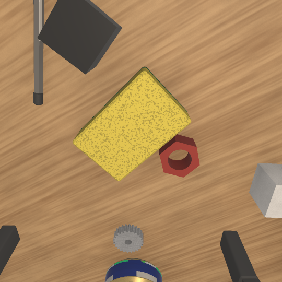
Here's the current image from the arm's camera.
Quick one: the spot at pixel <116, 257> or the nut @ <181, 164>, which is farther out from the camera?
The spot at pixel <116, 257>.
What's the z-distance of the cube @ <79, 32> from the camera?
17.0 cm.
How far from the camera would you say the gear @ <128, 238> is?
30.3 cm.
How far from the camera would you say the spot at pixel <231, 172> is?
27.0 cm.
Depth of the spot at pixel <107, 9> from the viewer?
20.1 cm.
